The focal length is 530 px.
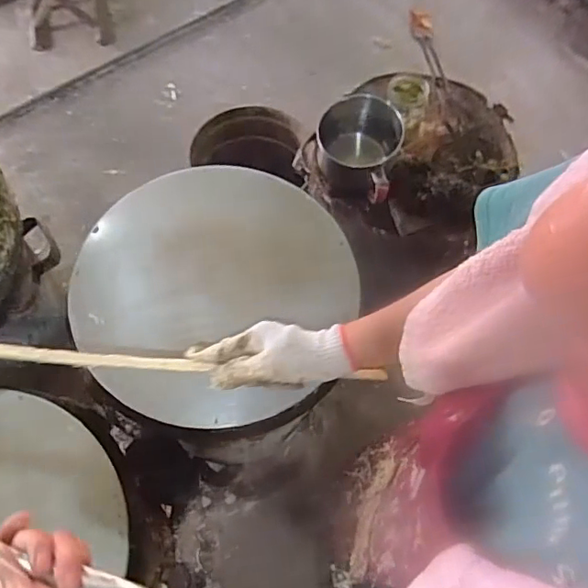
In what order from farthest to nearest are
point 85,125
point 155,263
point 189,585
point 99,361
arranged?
1. point 85,125
2. point 189,585
3. point 155,263
4. point 99,361

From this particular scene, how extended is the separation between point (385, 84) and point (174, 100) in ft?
3.672

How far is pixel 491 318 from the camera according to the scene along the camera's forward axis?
1.009 ft

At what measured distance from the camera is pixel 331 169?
3.116 ft

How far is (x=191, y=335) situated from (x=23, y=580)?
402 mm

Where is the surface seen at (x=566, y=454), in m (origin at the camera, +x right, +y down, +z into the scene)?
(0.126, 0.076, 0.249)

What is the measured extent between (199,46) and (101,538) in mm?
1891

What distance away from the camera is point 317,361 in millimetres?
554

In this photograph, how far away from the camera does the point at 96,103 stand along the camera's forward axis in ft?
6.281

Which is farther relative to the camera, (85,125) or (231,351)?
(85,125)

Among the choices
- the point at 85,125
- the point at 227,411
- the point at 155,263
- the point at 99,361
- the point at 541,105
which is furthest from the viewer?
the point at 541,105

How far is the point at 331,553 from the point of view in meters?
1.310

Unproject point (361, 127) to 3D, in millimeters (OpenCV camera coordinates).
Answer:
(116, -284, 977)

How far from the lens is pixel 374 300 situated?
90.3 centimetres

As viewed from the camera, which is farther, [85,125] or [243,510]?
[85,125]

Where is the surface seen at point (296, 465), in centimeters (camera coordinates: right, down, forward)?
(0.7, 46.2, 139.3)

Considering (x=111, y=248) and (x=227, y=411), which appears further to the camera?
(x=111, y=248)

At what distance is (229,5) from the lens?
213.7 centimetres

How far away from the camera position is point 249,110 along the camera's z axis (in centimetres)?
135.4

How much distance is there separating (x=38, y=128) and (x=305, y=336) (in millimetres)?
1672

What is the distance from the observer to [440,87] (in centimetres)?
108.3

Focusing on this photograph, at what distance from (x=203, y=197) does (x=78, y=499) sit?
448mm

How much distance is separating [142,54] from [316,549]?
178.6 centimetres
